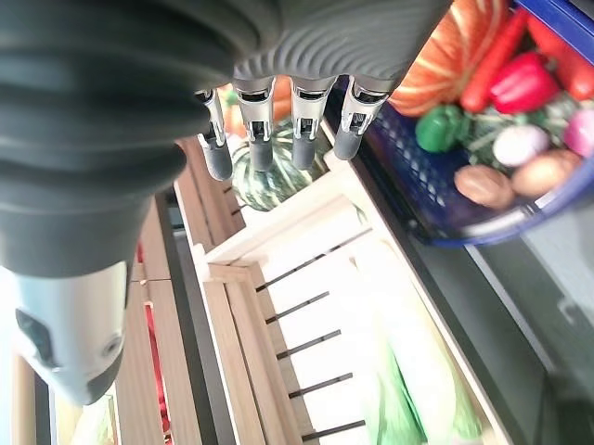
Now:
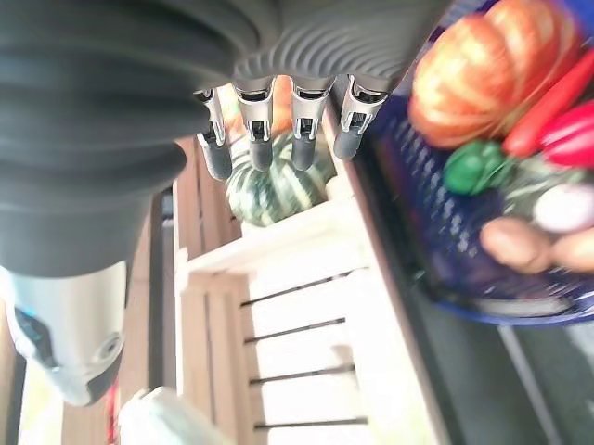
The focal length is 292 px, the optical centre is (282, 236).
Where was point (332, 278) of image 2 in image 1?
[338, 246]
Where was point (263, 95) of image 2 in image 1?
on the gripper
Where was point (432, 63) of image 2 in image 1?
hidden
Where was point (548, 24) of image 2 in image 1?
out of view
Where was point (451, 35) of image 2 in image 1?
hidden
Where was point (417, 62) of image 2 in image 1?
hidden
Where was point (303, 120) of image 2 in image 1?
on the gripper
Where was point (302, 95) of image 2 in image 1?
on the gripper
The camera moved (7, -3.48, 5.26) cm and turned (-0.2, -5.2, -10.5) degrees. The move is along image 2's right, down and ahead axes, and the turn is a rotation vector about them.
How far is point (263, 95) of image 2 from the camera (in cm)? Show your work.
Same point in image 1: it moves with the camera, so can't triangulate
Estimated depth: about 11.8 cm
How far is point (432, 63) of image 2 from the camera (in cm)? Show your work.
Same point in image 1: hidden, so can't triangulate
Estimated depth: about 42.0 cm
